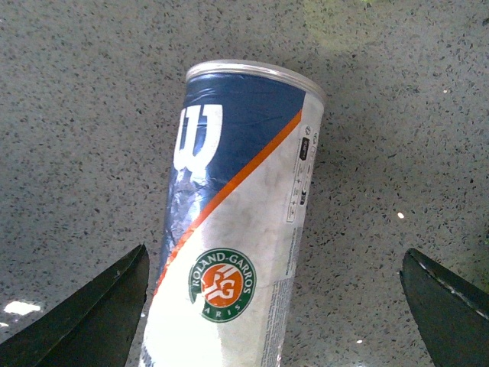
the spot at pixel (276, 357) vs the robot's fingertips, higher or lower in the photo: Lower.
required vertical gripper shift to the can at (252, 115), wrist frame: Up: 33 mm.
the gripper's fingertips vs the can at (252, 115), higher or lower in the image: Lower.
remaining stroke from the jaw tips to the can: 47 mm.
